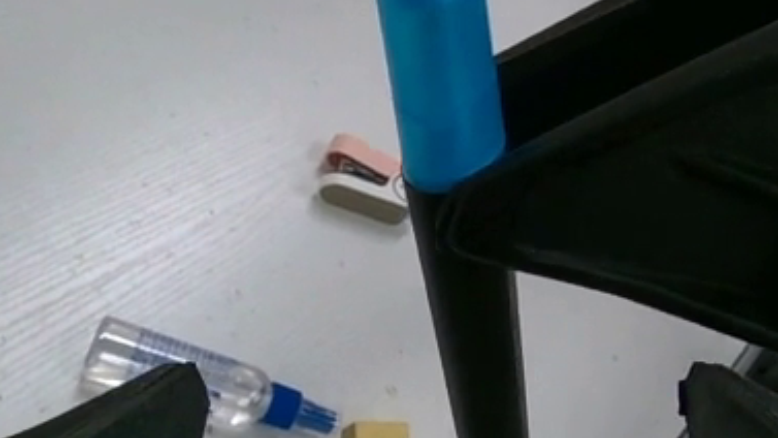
Operator: teleop check: sideways distance from claw to the tan eraser seen at x=360, y=436?
a: left by 56 millimeters b: right by 56 millimeters
Robot: a
Operator: Project the fingertip-to-tan eraser seen at x=360, y=436 vector onto the approach axis: how long is it?
a: 89 millimeters b: 58 millimeters c: 135 millimeters d: 38 millimeters
Robot: c
